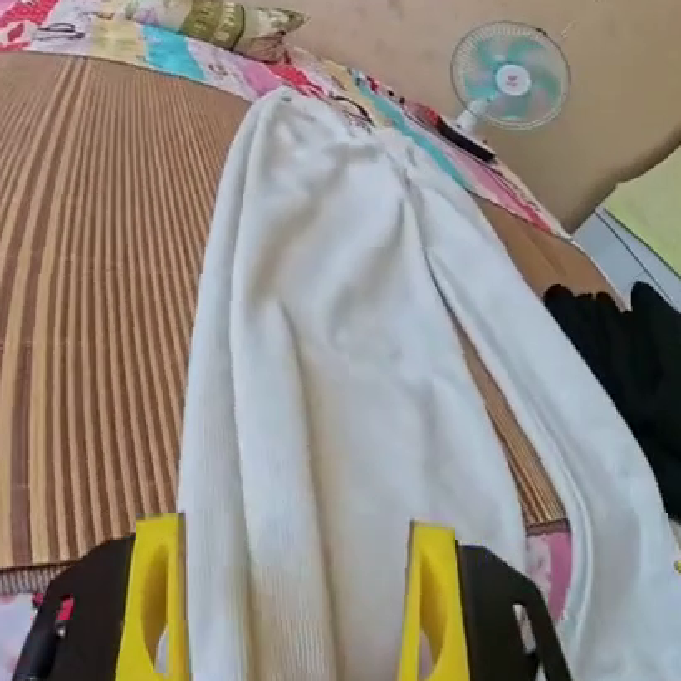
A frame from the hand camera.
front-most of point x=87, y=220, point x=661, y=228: point x=87, y=220
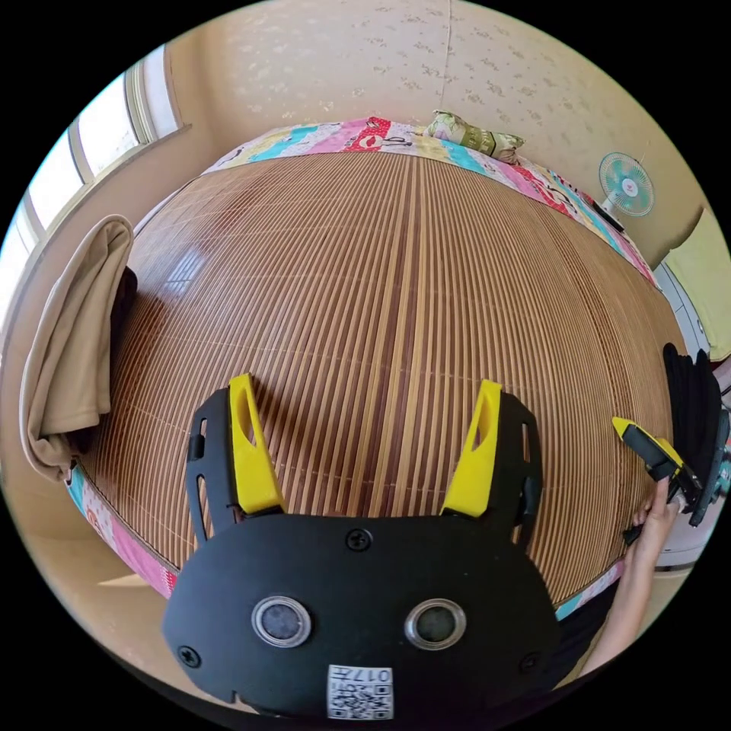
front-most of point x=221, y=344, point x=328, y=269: point x=221, y=344
